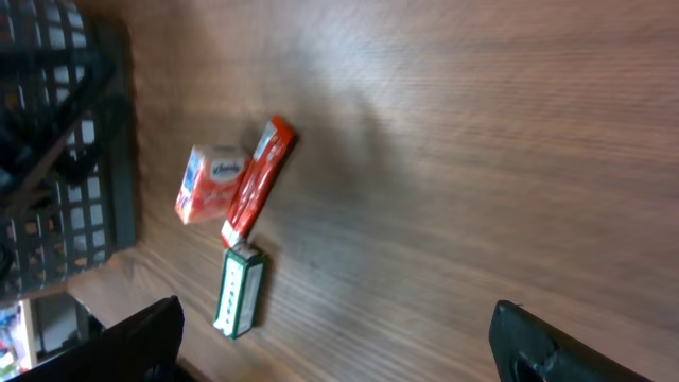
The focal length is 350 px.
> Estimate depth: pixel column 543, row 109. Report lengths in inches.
roughly 7.3 in
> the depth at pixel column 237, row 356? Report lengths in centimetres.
roughly 38.9 cm
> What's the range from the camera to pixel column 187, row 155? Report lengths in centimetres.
roughly 39.5 cm
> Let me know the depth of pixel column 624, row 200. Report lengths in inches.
roughly 6.7 in
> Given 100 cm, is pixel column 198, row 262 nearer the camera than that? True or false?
true
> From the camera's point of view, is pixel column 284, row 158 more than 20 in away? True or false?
false
